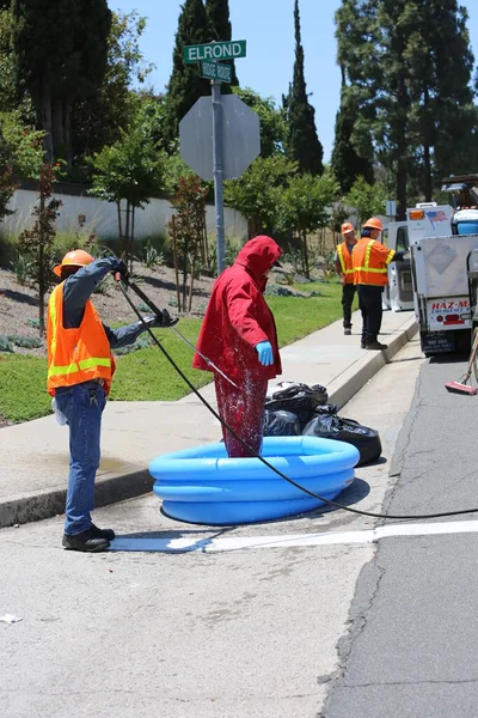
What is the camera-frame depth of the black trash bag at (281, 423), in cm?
896.1
